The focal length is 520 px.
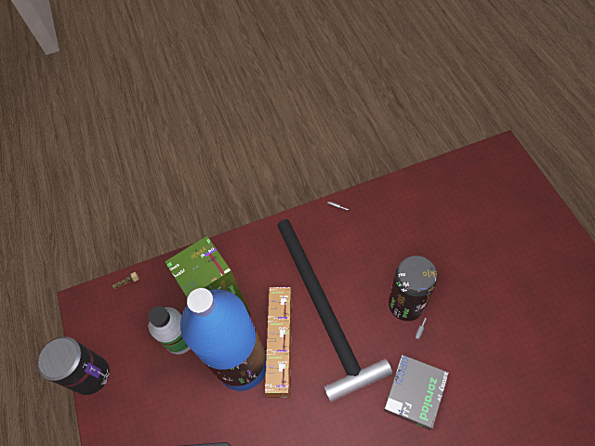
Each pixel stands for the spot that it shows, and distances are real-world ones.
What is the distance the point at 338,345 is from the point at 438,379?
164 millimetres

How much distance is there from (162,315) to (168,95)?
185.2 cm

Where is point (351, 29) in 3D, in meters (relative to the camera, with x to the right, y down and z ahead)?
(0.269, -0.959, 2.574)

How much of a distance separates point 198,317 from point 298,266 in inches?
13.48

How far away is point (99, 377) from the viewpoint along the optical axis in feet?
2.772

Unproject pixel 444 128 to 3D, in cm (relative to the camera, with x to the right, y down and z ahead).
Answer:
(63.6, -40.7, 224.7)

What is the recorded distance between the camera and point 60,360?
2.542 feet

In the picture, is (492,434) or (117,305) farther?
(117,305)

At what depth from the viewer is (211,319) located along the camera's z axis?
0.621m

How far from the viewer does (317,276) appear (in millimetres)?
944

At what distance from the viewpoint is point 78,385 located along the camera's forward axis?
31.89 inches

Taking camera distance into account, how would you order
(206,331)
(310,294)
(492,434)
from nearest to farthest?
(206,331) < (492,434) < (310,294)

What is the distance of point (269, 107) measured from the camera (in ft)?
7.772

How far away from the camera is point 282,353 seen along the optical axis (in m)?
0.838

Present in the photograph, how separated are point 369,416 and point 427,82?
1884 mm

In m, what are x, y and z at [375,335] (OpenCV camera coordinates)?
(0.132, 0.192, 0.885)

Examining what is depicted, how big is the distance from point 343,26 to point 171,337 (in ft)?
7.082

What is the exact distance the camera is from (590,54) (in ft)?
7.856

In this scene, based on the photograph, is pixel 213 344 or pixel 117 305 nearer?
pixel 213 344

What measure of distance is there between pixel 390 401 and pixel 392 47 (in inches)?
80.72

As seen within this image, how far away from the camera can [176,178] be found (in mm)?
2213

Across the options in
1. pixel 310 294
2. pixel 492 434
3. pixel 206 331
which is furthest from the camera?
pixel 310 294
